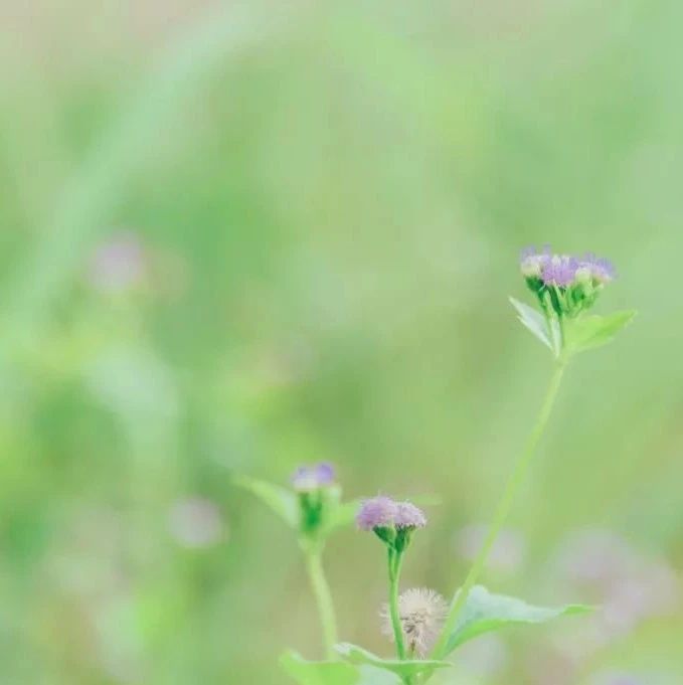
How much distance separates the camera from the white fluffy seed head at (417,619)?
a: 18.3 cm b: 64.7 cm c: 42.5 cm d: 27.9 cm
c
How far is the green stem at (500,510) to the flower cluster at (564,279)?
a: 1.3 cm b: 5.3 cm c: 2.1 cm d: 3.3 cm
b
Let me know the depth of the green leaf at (501,615).
a: 29.5 cm b: 14.5 cm c: 42.0 cm d: 20.7 cm
c
Find the depth of the green stem at (500,510).
a: 41.2 cm b: 27.2 cm c: 62.5 cm
a
distance camera point (386,516)
a: 42.5 cm b: 27.9 cm c: 18.3 cm
a
